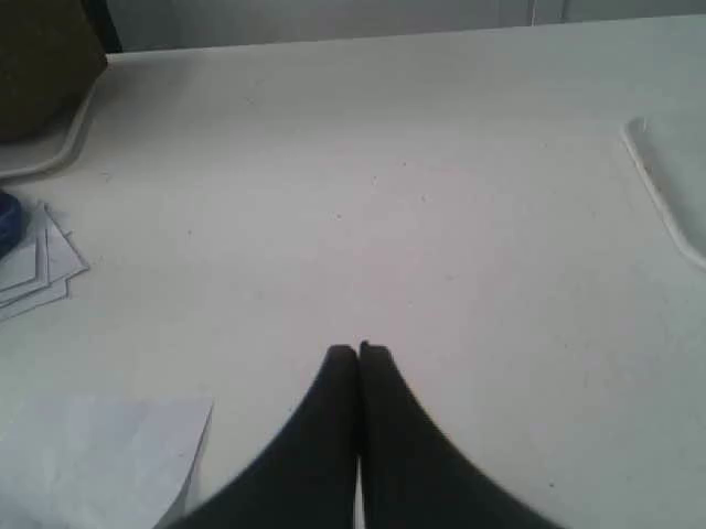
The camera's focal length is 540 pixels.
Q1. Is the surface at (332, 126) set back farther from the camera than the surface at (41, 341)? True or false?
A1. True

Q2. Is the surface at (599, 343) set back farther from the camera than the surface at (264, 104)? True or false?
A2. False

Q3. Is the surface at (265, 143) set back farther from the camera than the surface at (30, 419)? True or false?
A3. True

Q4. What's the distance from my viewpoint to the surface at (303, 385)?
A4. Estimated at 0.290 meters.

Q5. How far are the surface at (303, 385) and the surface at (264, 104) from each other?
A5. About 0.349 meters.

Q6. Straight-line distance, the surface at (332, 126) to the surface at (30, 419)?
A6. Somewhere around 0.337 meters.

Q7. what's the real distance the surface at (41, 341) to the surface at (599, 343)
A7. Approximately 0.323 meters.

